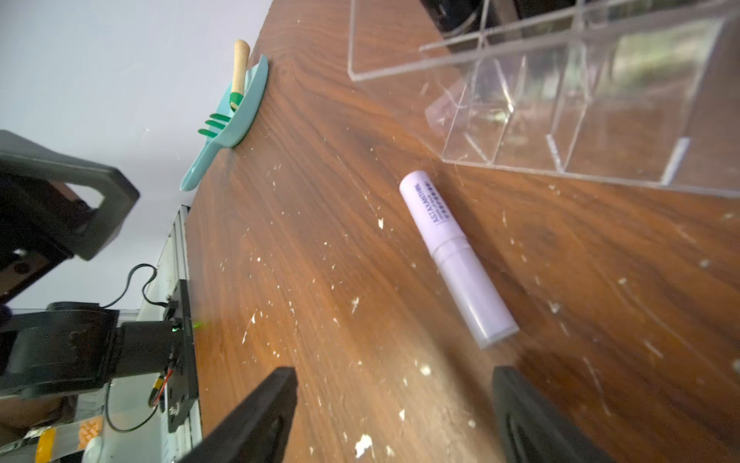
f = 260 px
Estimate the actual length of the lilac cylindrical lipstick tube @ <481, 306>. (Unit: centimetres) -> 8.3 cm
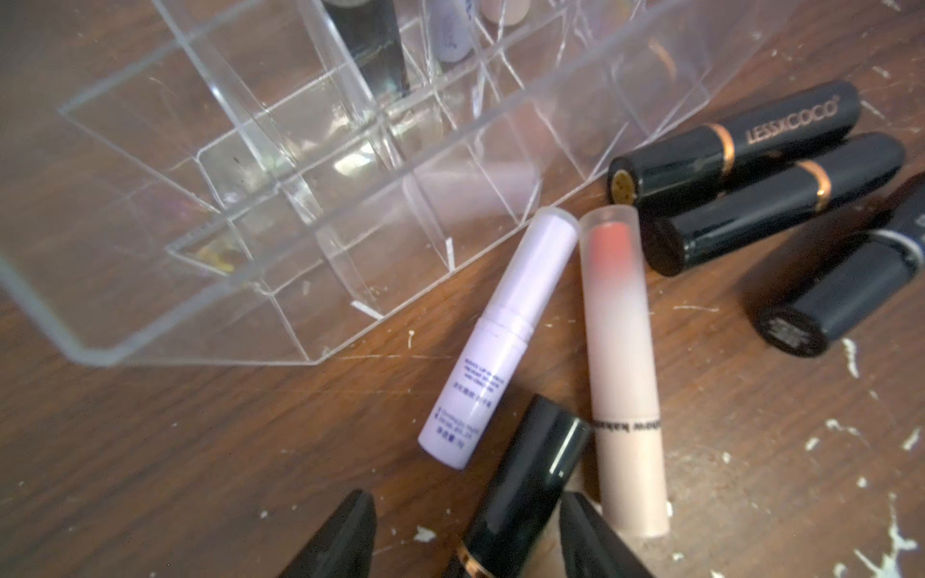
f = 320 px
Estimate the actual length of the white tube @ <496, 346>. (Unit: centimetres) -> 8.4 cm
